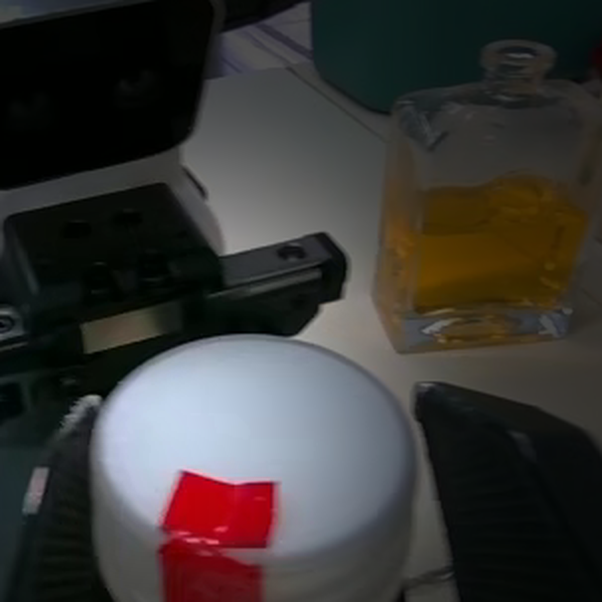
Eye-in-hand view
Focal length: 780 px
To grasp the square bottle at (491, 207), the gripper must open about 95 mm.
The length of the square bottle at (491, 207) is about 142 mm.
